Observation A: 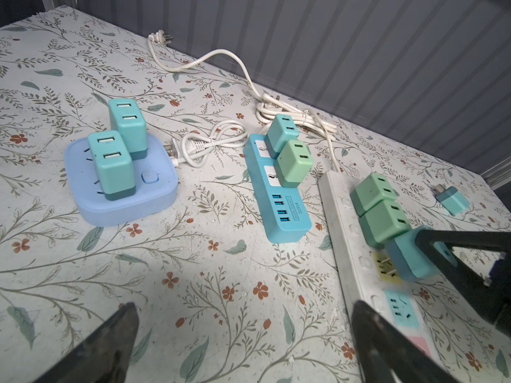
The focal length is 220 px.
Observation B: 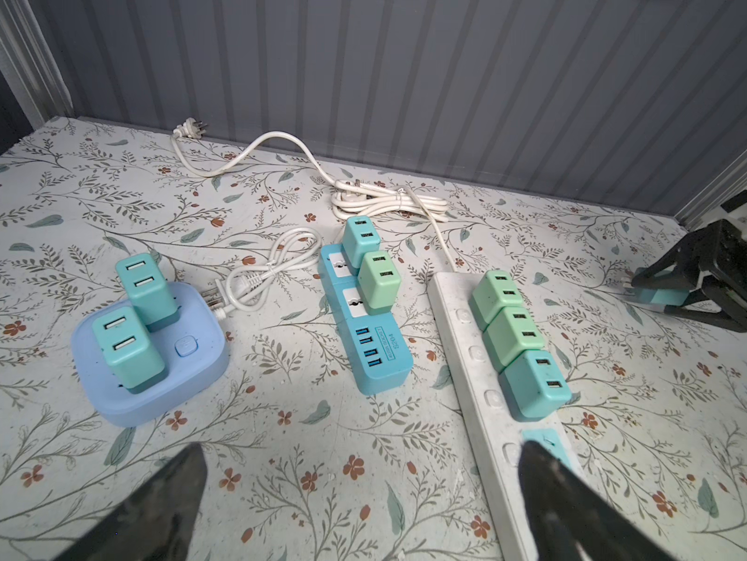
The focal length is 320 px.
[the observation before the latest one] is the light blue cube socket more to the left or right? left
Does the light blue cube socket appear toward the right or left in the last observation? right
